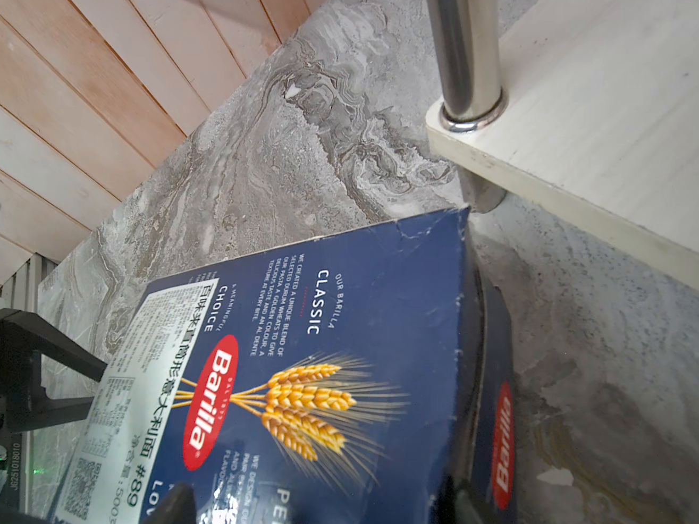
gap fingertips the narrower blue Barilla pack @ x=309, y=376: 4.1 centimetres
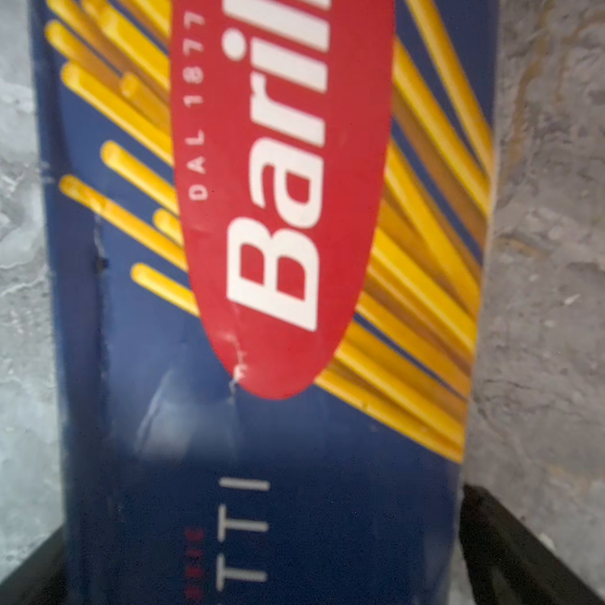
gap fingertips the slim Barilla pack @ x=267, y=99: 8.7 centimetres
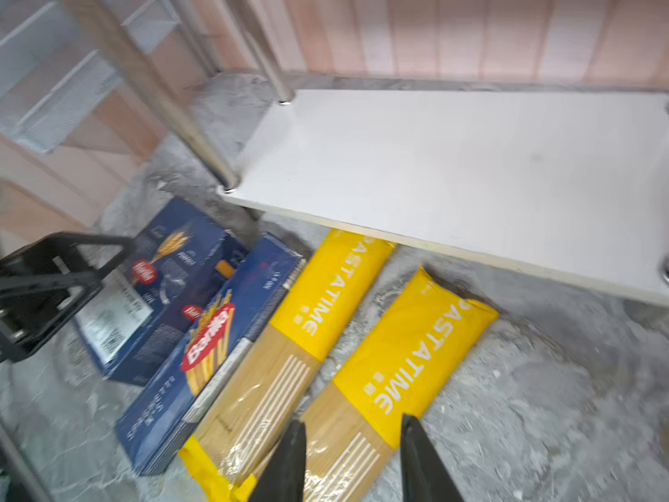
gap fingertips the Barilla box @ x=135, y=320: 35.2 centimetres
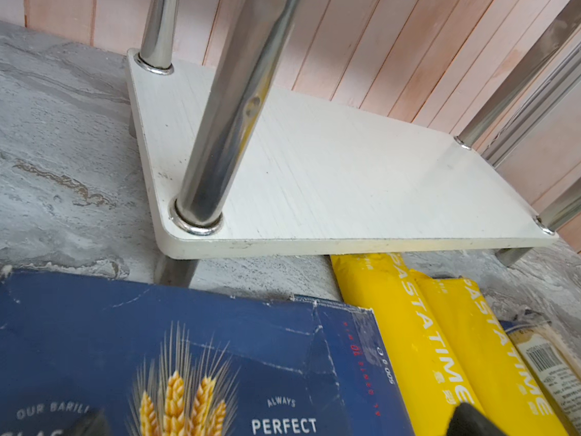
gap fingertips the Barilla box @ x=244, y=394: 4.3 centimetres
